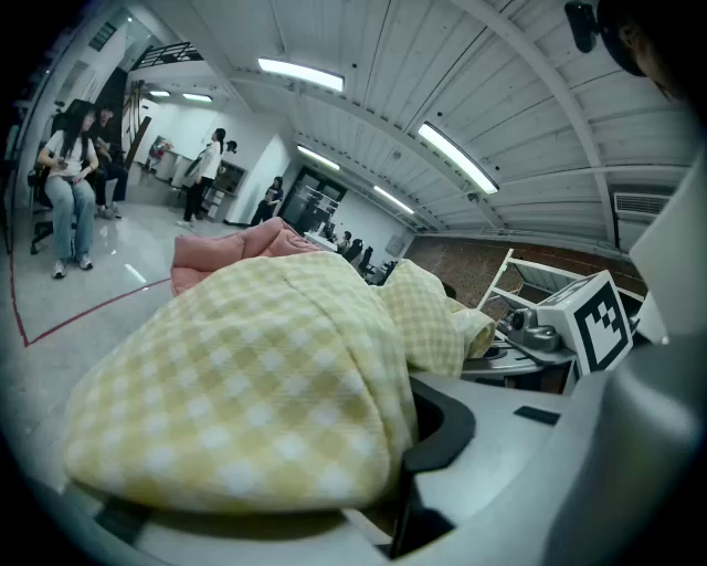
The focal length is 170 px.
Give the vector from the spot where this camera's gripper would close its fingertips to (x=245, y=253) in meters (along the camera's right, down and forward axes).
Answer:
(-0.701, -0.232, 0.830)

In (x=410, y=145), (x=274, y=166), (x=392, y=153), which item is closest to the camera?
(x=410, y=145)

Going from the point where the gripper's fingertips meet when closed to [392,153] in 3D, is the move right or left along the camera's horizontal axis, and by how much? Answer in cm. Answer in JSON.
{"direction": "right", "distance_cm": 69.7}

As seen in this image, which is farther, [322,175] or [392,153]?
[322,175]

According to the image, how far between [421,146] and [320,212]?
3167mm

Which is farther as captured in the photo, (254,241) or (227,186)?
(227,186)

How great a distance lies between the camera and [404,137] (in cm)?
196.2

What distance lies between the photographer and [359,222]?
439.2 cm

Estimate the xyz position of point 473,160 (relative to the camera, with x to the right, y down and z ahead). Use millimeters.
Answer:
(1329, -1365, 1395)

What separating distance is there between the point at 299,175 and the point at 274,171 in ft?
2.686

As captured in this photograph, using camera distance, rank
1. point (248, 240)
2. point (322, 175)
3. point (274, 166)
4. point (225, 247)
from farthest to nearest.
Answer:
point (322, 175) → point (274, 166) → point (248, 240) → point (225, 247)

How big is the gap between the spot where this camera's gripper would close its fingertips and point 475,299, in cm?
318.8

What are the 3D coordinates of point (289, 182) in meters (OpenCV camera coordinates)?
(-1.940, -2.950, 4.356)

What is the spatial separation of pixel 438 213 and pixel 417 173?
152.7 centimetres

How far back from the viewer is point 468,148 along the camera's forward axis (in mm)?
1557

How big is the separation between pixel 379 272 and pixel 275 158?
4.033m

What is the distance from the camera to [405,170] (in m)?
2.975

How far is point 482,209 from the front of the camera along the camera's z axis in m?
2.342

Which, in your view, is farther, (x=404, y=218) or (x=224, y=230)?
(x=404, y=218)

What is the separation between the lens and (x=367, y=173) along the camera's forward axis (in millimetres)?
3798

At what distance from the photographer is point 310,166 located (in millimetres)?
4201

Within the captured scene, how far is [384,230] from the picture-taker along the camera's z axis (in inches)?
175.02

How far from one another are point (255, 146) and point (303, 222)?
2.323 m

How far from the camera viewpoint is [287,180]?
4334 millimetres

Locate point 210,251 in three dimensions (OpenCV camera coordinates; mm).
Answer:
(-775, -163, 722)

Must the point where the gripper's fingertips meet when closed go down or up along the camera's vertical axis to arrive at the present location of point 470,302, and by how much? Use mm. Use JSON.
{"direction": "down", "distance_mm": 308}

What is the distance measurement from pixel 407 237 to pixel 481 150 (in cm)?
306.9
